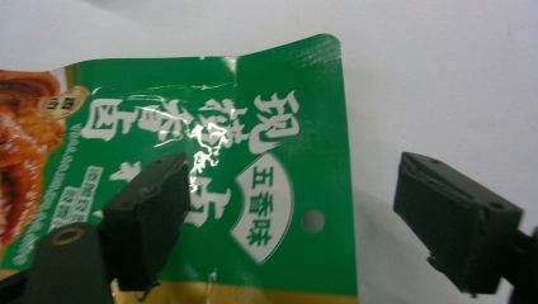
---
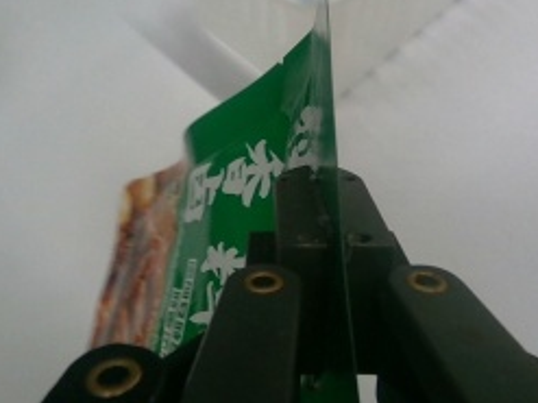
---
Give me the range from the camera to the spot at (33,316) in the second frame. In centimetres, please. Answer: The spot at (33,316) in the second frame is at a depth of 26.1 cm.
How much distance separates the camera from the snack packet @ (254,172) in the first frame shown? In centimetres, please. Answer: The estimated depth of the snack packet @ (254,172) in the first frame shown from the camera is 11.4 cm.
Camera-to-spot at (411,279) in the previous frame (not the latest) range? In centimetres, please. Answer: The camera is separated from the spot at (411,279) in the previous frame (not the latest) by 10.9 cm.
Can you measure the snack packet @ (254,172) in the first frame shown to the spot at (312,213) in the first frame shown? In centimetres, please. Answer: The 3D distance between the snack packet @ (254,172) in the first frame shown and the spot at (312,213) in the first frame shown comes to 3.0 cm.
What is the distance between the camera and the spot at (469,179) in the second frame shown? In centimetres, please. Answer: The distance from the camera to the spot at (469,179) in the second frame shown comes out to 27.3 cm.
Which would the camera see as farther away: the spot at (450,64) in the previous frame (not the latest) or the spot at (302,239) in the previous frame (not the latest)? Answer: Of the spot at (450,64) in the previous frame (not the latest) and the spot at (302,239) in the previous frame (not the latest), the camera is farther from the spot at (450,64) in the previous frame (not the latest).
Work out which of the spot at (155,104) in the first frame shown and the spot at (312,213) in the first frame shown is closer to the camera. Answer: Of the spot at (155,104) in the first frame shown and the spot at (312,213) in the first frame shown, the lower depth value goes to the spot at (312,213) in the first frame shown.
